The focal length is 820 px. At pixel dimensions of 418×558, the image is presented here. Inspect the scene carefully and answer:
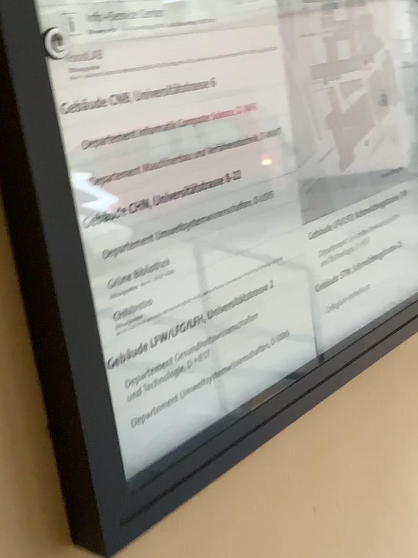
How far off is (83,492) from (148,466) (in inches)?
4.5

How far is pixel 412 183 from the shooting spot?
4.79 feet

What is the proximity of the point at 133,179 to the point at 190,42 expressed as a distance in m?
0.20

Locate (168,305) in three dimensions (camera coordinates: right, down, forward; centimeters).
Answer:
(-5, 3, 102)

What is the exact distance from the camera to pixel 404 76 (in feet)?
4.65

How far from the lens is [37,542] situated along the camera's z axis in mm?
929

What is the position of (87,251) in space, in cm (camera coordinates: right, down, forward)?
(-13, -3, 91)

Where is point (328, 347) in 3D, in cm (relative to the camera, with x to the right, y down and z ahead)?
(19, 11, 130)

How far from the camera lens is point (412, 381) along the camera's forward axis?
1.59 metres

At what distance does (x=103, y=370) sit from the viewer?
931 mm

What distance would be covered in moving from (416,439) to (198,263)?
0.78 m

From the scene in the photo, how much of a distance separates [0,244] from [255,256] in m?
0.40

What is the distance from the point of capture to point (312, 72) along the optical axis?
1.21m

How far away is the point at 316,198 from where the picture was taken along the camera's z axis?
125 cm

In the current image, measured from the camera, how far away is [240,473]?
121 centimetres

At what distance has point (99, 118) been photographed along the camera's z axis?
0.91m
